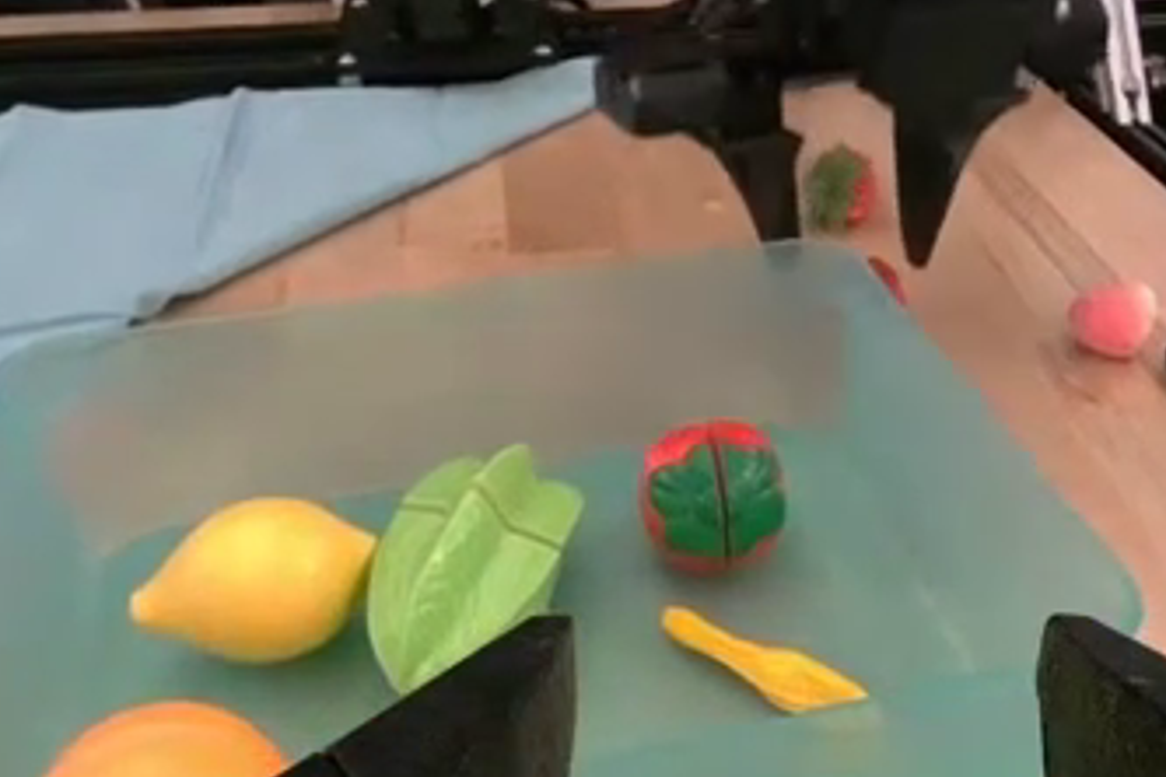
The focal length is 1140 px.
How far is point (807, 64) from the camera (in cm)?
39.4
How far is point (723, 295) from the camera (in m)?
0.37
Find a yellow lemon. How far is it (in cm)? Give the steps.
Pixel: (253, 593)
Edges: (177, 548), (349, 609)
Size in pixels = √((349 - 177)² + (609 - 548)²) = 182 px
True size ≈ 4.6 cm
Depth = focal length · true size / size in pixels = 1140 · 4.6 / 182 = 28.8 cm
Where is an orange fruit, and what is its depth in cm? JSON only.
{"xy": [166, 757], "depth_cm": 22.3}
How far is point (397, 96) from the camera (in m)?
0.62
